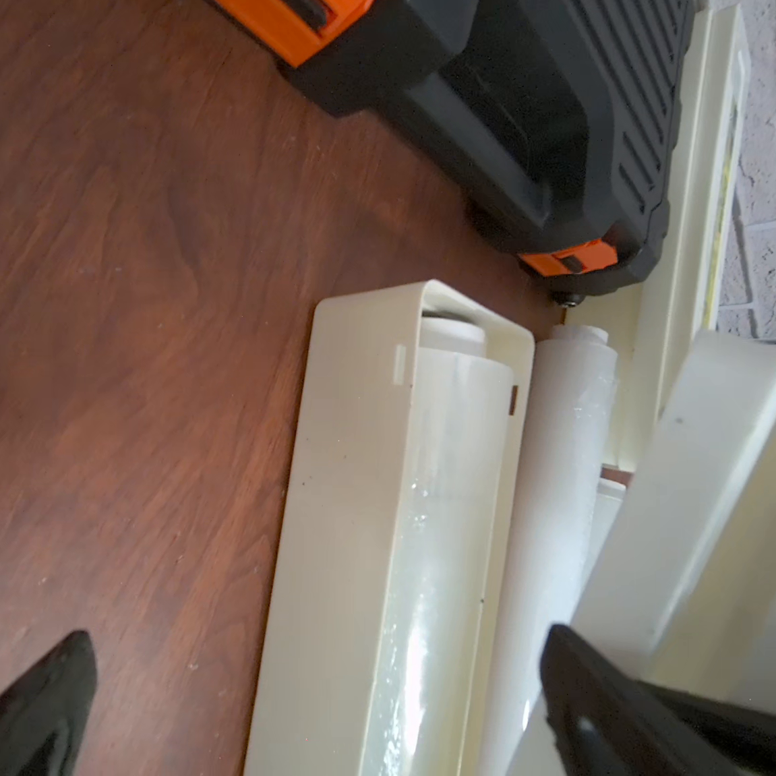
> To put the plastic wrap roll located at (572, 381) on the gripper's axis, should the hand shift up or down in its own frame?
In the end effector's frame, pointing straight at the plastic wrap roll located at (572, 381) requires the gripper to move down.
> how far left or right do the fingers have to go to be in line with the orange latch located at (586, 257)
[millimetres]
Relative to the jaws, the side-to-side position of the orange latch located at (586, 257) is 159 millimeters right.
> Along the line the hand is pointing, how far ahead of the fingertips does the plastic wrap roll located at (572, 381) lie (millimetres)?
Depth-wise, along the approach, the plastic wrap roll located at (572, 381) lies in front of the fingers by 213 millimeters.
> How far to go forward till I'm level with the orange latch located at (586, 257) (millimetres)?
Ignoring sideways offset, the orange latch located at (586, 257) is ahead of the fingertips along the gripper's pointing direction by 214 millimeters.
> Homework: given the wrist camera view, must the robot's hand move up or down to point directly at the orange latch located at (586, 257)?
In the wrist camera frame, the gripper points at the orange latch located at (586, 257) by going up.
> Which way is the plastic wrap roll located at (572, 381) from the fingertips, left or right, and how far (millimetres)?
Measured left/right from the fingertips, the plastic wrap roll located at (572, 381) sits 170 millimeters right.
